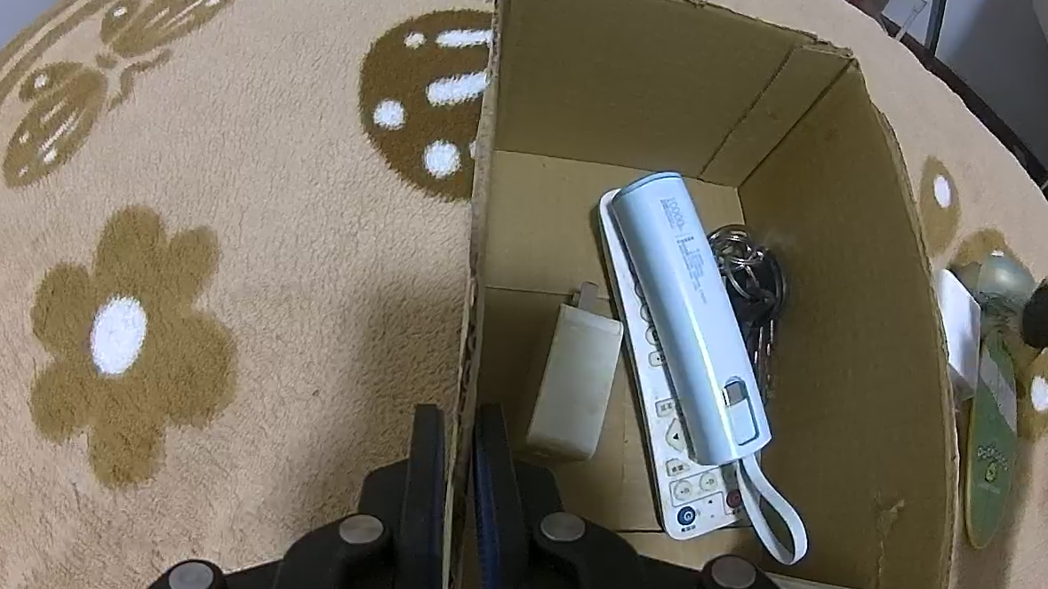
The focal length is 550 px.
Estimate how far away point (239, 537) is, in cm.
18.1
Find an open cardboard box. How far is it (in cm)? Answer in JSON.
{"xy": [854, 251], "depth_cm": 16.2}
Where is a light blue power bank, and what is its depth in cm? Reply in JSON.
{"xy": [699, 322], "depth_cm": 17.8}
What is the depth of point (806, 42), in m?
0.158
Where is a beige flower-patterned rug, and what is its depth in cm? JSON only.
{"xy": [152, 145], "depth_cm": 25.0}
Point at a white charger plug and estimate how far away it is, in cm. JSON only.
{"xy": [574, 380], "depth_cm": 17.3}
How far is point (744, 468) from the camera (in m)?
0.177
